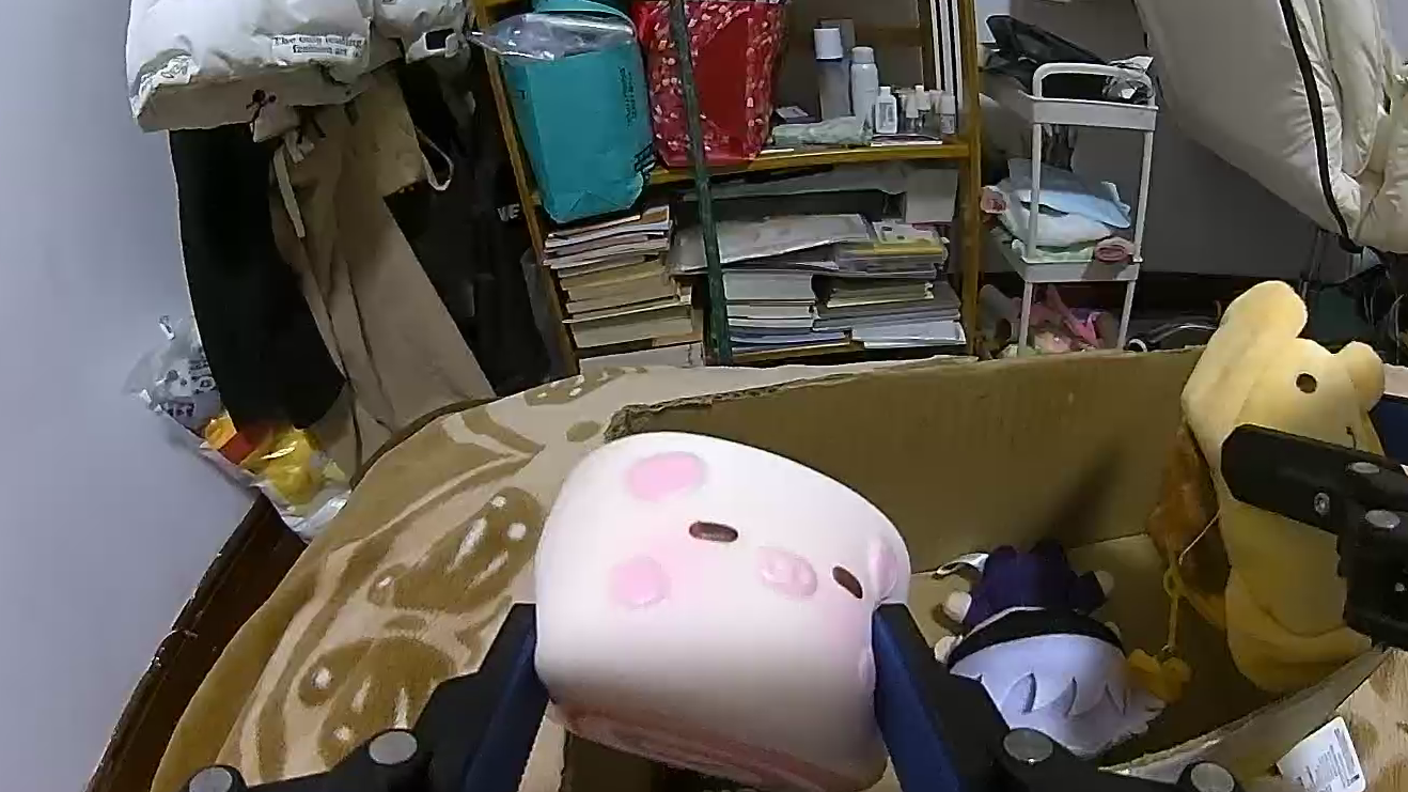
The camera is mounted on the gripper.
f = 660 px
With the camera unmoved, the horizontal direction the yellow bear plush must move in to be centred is left.
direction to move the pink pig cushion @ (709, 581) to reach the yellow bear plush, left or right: right
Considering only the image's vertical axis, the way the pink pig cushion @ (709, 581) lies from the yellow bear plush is down.
